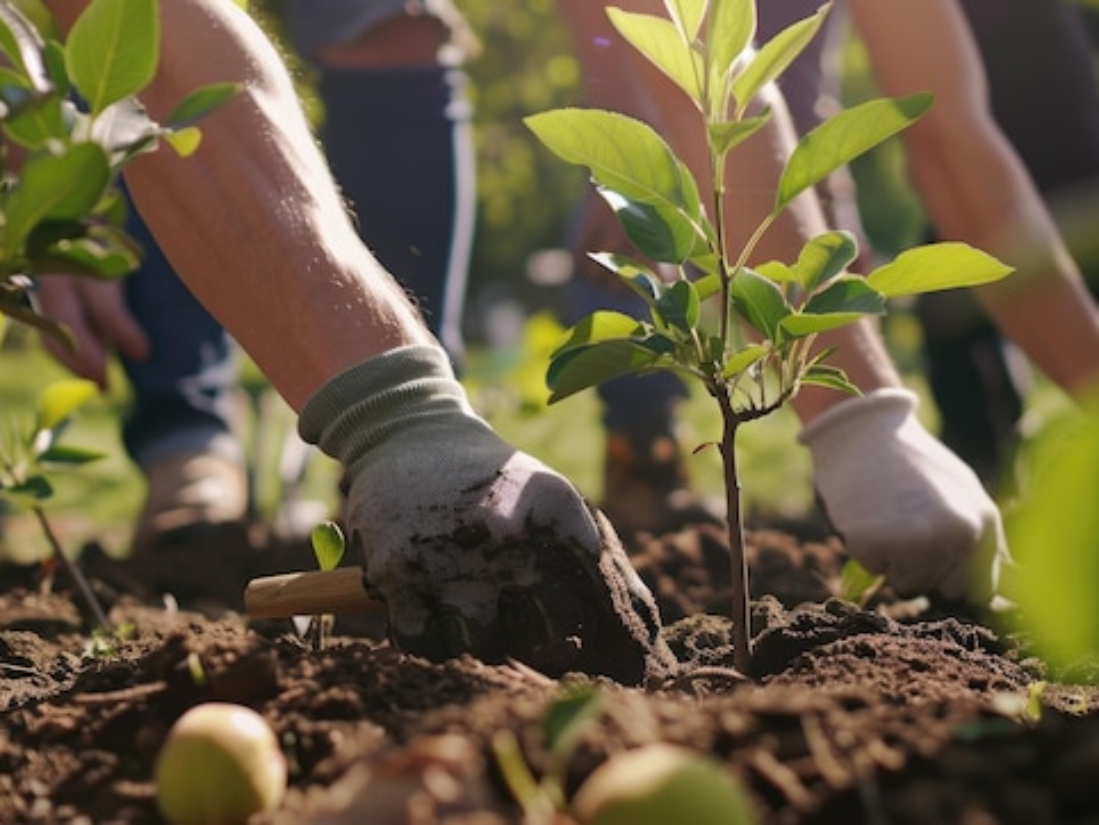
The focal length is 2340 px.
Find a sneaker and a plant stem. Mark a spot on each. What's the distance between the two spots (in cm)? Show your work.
Sneaker: pixel (650, 488), depth ≈ 224.9 cm
Plant stem: pixel (735, 541), depth ≈ 118.1 cm
Offset across the image ≈ 5.4 cm
Depth offset = 224.9 − 118.1 = 106.8 cm
Total distance = √(offset across the image² + depth offset²) = √(5.4² + 106.8²) = 106.9 cm
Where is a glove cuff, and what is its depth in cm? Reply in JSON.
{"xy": [381, 399], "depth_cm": 122.9}
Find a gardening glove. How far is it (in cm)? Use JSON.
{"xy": [477, 529], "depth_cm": 115.8}
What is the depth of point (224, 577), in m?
1.829
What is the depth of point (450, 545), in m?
1.155
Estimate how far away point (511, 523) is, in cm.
116.0
